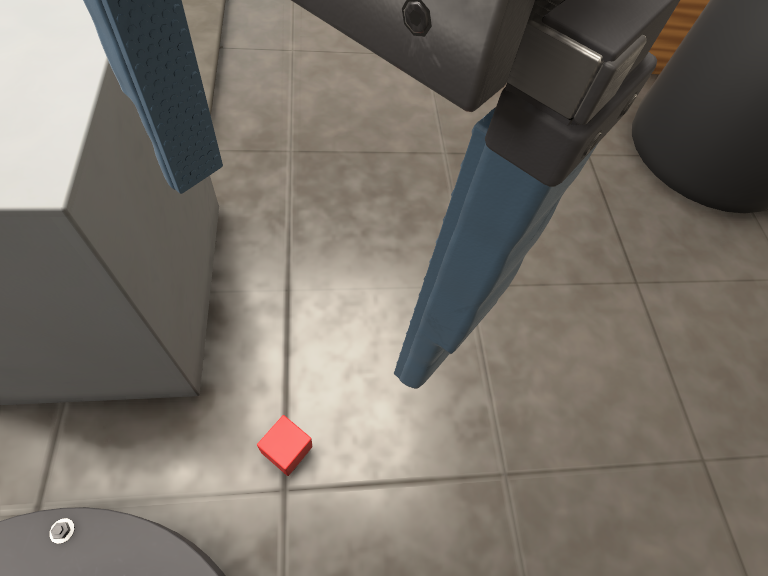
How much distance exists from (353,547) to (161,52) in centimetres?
61.7

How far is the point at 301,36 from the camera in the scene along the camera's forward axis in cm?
112.4

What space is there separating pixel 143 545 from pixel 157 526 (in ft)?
0.074

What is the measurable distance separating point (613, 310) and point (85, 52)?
0.800m

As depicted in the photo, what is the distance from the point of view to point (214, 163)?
223 millimetres

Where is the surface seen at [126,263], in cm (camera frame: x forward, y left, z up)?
(45.1, 23.2, 2.2)

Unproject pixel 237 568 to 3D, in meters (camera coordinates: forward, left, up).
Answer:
(0.608, 0.178, -0.340)

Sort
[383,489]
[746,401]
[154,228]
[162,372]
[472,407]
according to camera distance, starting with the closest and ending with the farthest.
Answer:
[154,228] < [162,372] < [383,489] < [472,407] < [746,401]

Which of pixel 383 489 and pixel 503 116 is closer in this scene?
pixel 503 116

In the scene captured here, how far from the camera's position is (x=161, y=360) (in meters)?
0.584

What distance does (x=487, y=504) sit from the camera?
0.672 metres

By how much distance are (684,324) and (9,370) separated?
38.32 inches

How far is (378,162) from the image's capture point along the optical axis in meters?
0.958

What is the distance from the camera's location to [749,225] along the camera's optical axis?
3.182 ft

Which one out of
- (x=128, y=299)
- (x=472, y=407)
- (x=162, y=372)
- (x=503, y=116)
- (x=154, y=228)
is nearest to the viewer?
(x=503, y=116)

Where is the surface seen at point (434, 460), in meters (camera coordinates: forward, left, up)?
(0.694, -0.070, -0.239)

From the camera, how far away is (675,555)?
66.3cm

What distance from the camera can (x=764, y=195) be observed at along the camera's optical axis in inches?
36.65

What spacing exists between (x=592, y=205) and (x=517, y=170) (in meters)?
0.961

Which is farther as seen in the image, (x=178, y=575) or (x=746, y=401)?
(x=746, y=401)

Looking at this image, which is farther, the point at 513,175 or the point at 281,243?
the point at 281,243

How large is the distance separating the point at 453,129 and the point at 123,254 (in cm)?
74.8

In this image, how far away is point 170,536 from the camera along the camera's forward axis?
0.578 meters
